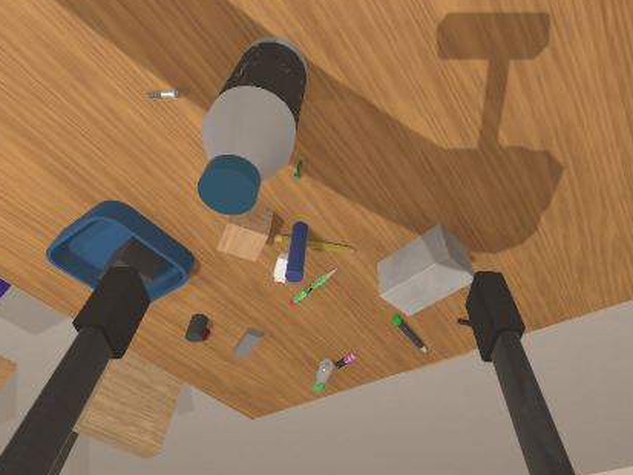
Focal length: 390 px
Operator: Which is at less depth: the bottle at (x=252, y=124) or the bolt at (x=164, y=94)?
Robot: The bottle is in front.
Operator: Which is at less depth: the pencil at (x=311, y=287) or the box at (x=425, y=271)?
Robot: The box is in front.
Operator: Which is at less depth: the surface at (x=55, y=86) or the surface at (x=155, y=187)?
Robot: The surface at (x=55, y=86) is in front.
